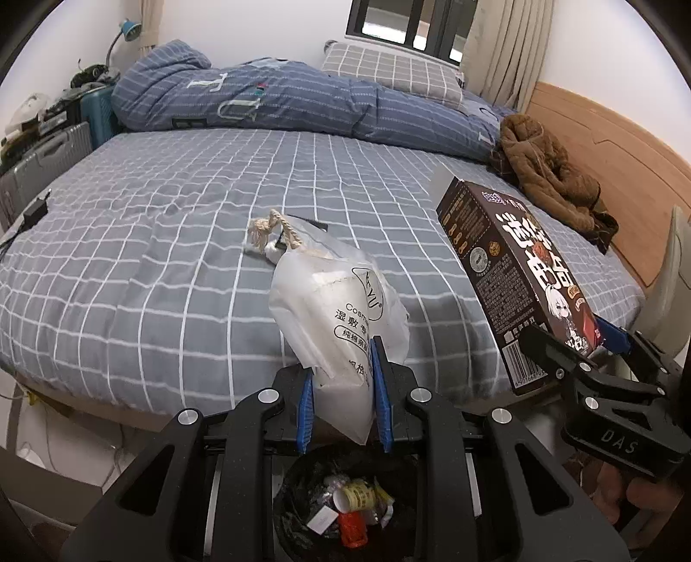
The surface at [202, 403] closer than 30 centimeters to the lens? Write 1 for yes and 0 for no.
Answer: 1
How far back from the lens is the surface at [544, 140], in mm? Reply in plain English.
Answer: Along the camera's viewing axis, the surface at [544, 140] is 693 millimeters out.
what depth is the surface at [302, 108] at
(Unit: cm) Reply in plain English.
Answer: The surface at [302, 108] lies at roughly 72.1 centimeters from the camera.
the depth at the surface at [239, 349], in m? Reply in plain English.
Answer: Relative to the camera, the surface at [239, 349] sits at a depth of 0.215 meters.
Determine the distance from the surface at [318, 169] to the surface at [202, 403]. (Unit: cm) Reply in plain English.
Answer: The actual distance between the surface at [318, 169] and the surface at [202, 403] is close to 49.8 centimeters.
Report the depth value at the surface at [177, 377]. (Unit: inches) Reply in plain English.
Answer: The z-distance from the camera to the surface at [177, 377] is 7.6 inches.
